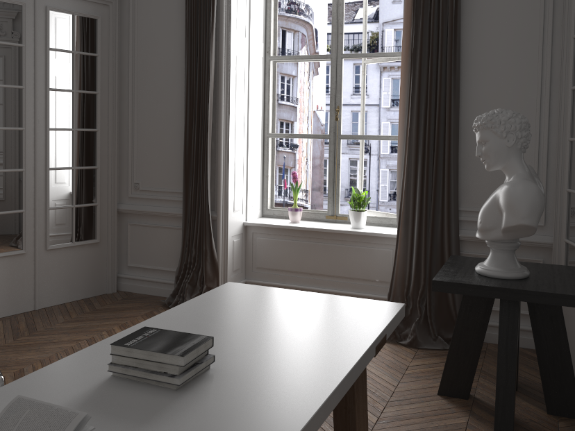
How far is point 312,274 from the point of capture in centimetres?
549

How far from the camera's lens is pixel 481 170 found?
4506 millimetres

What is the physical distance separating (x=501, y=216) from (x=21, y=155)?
371cm

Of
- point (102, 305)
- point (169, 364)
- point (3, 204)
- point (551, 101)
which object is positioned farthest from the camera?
point (102, 305)

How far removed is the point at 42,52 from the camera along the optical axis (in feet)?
16.2

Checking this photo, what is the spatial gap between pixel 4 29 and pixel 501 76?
3793mm

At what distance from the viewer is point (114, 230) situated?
5.69 metres

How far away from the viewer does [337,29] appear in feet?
17.9

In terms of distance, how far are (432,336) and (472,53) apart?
2.09 m

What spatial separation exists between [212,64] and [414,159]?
1.89m

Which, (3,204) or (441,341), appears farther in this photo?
(3,204)

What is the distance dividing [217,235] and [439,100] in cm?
220

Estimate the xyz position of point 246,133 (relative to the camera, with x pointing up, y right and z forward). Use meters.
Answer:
(0.75, -0.38, 5.55)

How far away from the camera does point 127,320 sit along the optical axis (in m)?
4.96

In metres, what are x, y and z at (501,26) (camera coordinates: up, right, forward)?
(1.36, 1.54, 4.33)

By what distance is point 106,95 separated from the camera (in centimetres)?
547

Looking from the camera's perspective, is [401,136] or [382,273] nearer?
[401,136]

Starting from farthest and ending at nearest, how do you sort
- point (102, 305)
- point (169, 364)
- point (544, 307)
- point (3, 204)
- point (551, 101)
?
point (102, 305)
point (3, 204)
point (551, 101)
point (544, 307)
point (169, 364)

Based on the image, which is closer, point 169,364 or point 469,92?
point 169,364

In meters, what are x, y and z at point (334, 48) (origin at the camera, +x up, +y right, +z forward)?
(1.52, 0.43, 5.48)

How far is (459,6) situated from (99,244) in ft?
12.0

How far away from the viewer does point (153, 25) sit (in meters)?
5.43

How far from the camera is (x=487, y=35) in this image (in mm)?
4370
